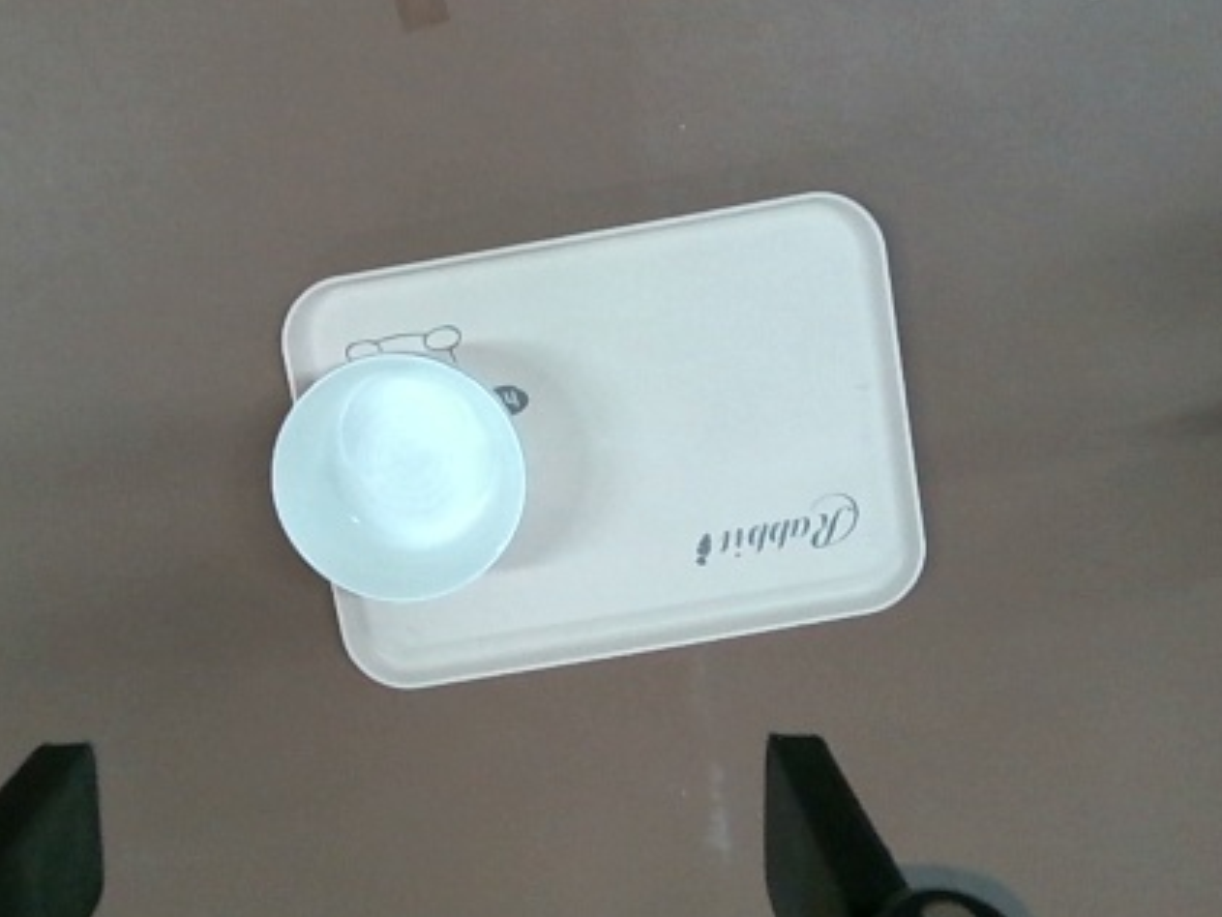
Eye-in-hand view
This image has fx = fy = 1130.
Please work out how wide the white bowl at x=399, y=459 is. Reply in plain English.
To fit around the white bowl at x=399, y=459, the fingers should spread 118 millimetres.
How far are the tray at x=695, y=378 and the white bowl at x=399, y=459 from each other? Reply in plain English.
The Euclidean distance from the tray at x=695, y=378 to the white bowl at x=399, y=459 measures 155 millimetres.
What's the depth to the white bowl at x=399, y=459? Reply in plain English.
Measured from the camera, the white bowl at x=399, y=459 is 567 millimetres away.
